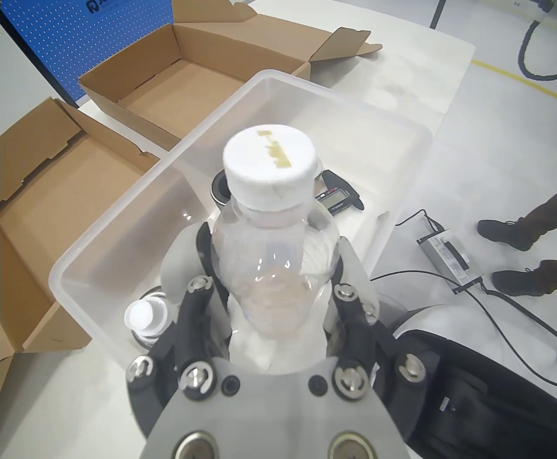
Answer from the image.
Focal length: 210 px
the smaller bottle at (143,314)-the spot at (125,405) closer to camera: the smaller bottle at (143,314)
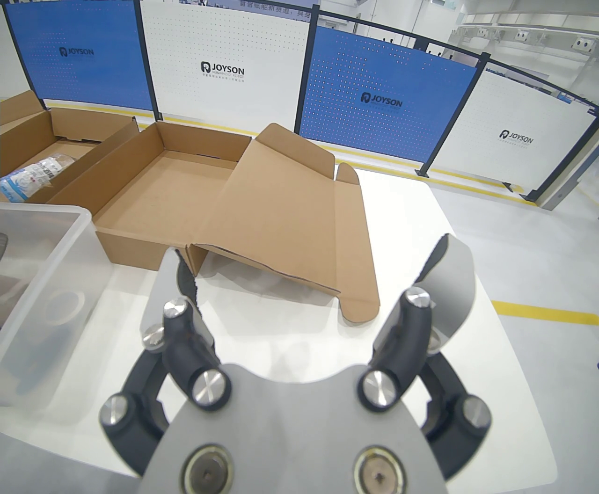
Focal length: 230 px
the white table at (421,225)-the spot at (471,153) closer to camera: the white table at (421,225)
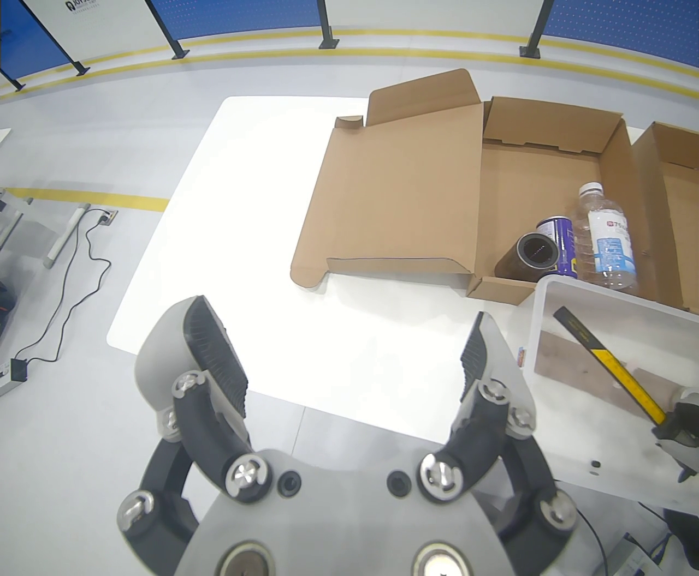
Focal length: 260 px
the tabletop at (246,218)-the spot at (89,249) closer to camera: the tabletop at (246,218)
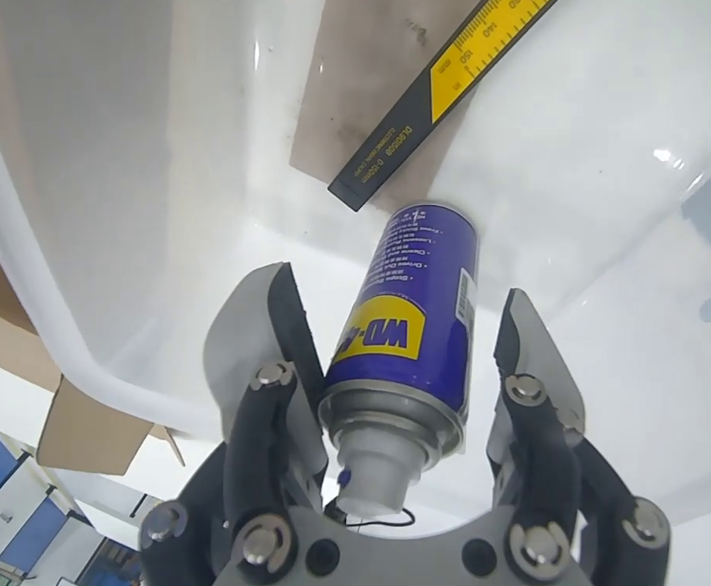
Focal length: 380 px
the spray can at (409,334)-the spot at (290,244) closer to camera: the spray can at (409,334)
